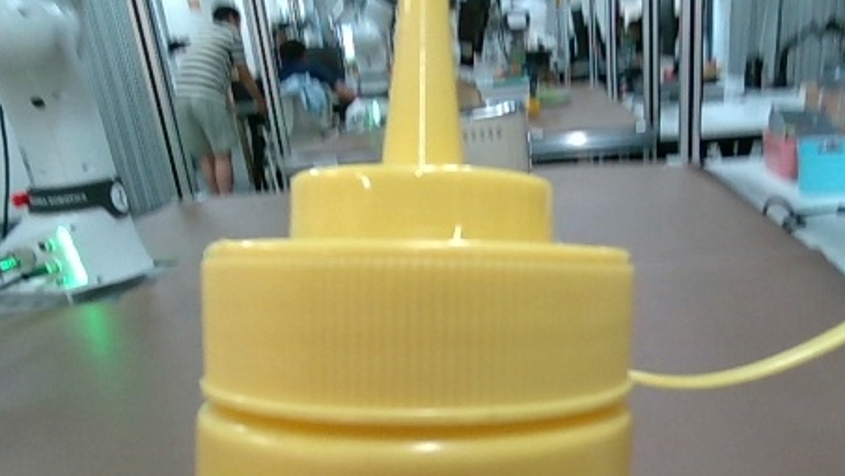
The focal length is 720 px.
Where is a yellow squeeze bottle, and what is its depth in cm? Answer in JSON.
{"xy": [416, 419], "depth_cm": 7.6}
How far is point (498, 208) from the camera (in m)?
0.088
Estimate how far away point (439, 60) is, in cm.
9.8
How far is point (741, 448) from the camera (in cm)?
50.0
